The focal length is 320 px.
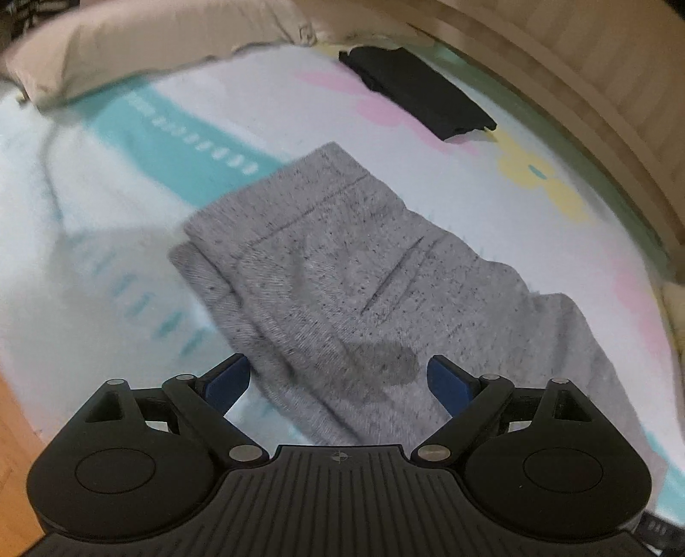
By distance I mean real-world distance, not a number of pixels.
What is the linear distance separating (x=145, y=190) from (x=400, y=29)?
833mm

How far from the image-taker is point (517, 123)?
693 mm

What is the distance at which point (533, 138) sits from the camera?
0.671 m

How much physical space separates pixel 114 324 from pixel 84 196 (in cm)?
12.5

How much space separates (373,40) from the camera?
604 millimetres

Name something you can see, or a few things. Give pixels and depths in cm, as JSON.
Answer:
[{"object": "black folded garment", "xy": [420, 94], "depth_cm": 43.6}]

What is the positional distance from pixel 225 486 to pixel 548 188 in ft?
2.187

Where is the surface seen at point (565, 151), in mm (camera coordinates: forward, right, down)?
(761, 669, -429)

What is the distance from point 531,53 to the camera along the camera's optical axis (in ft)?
2.340

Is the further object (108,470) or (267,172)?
(267,172)

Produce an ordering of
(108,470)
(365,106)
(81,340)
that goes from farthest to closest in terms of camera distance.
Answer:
1. (365,106)
2. (81,340)
3. (108,470)

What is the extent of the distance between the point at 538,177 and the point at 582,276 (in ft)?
0.777

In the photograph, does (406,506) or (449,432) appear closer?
(406,506)

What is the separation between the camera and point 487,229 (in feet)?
1.156

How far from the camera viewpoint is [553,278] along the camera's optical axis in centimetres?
36.1

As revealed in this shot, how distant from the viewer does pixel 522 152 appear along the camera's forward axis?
563 millimetres

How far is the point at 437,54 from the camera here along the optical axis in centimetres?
76.8

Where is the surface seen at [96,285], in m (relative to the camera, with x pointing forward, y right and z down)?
(0.168, -0.168, -0.003)
